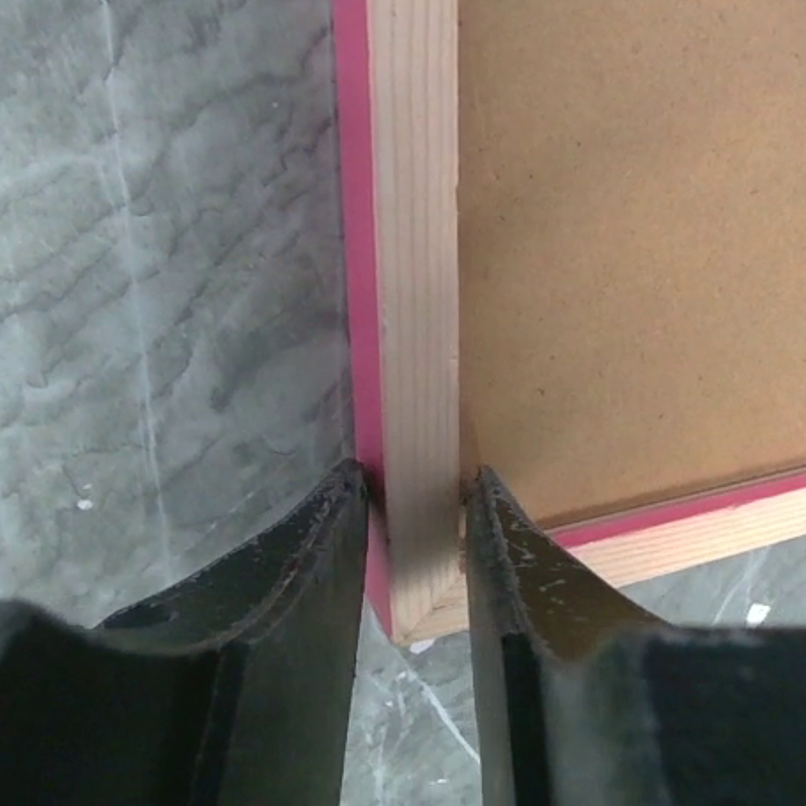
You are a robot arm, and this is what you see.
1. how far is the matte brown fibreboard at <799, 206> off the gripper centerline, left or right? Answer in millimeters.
81mm to the right
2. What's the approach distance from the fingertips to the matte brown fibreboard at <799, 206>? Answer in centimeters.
5.4cm
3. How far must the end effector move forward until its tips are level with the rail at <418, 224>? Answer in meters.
0.020m
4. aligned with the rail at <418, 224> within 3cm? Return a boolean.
false
